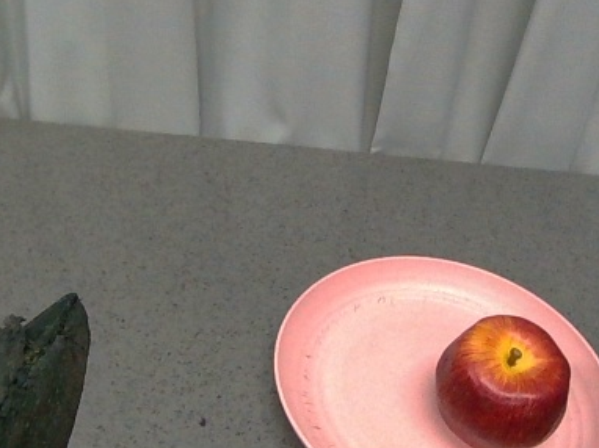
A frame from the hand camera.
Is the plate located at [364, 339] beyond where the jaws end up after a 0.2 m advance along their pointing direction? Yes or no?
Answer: yes
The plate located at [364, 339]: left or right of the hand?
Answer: right
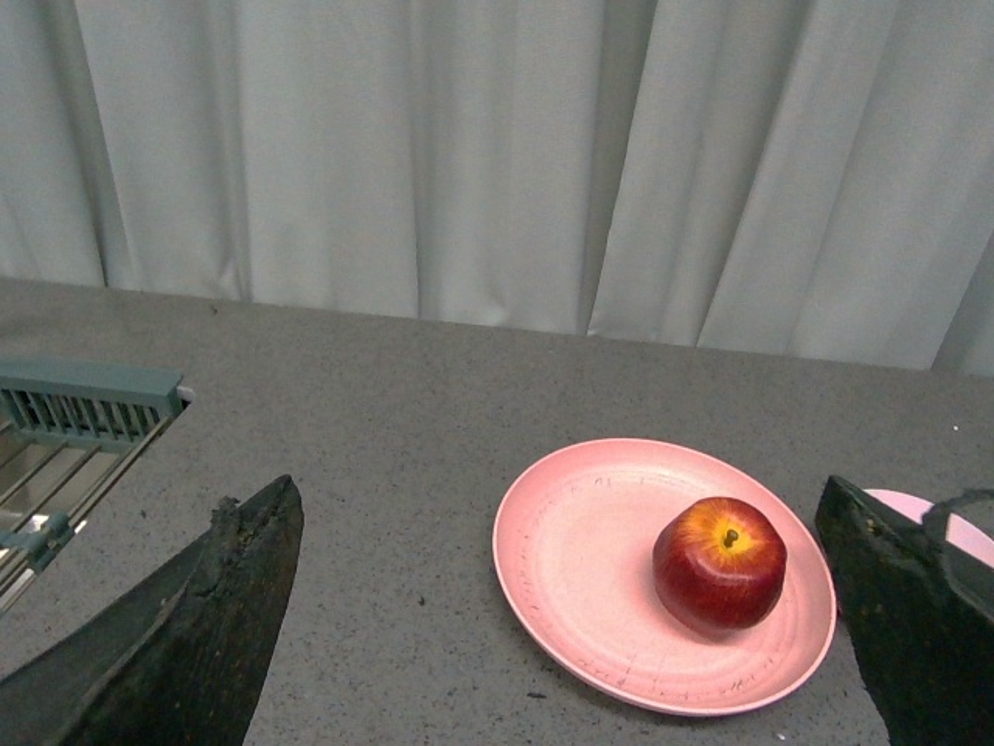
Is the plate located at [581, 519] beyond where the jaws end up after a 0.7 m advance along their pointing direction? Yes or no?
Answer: no
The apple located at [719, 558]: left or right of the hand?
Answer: right
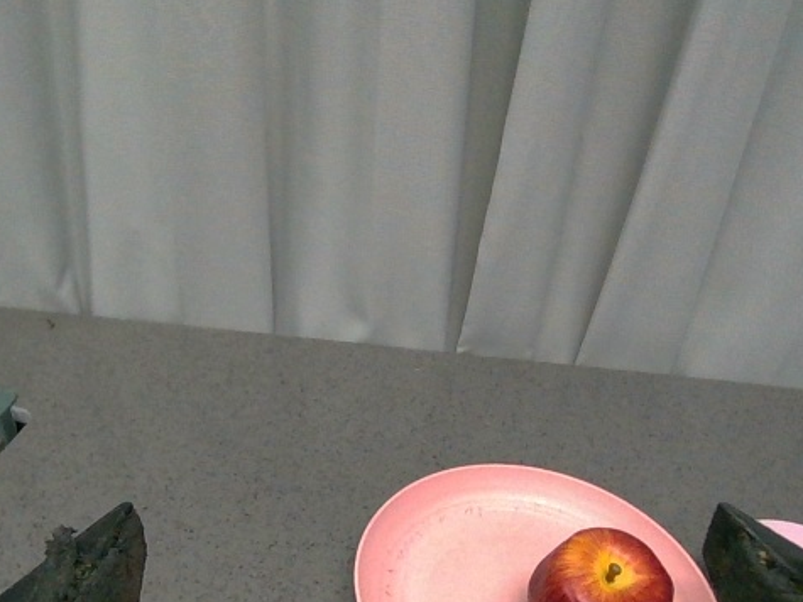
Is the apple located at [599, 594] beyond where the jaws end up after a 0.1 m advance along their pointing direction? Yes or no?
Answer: yes
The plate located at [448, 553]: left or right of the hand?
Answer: right
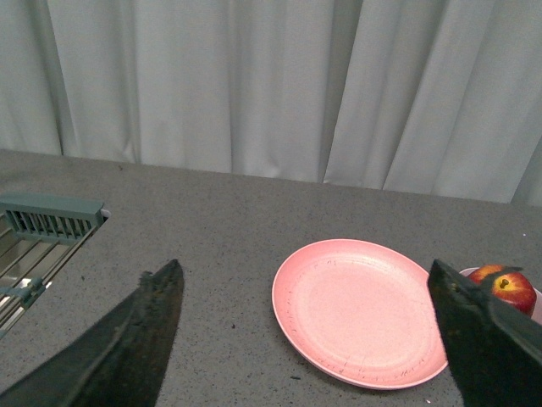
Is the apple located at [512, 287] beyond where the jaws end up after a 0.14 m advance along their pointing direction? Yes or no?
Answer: yes
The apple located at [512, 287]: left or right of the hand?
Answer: right
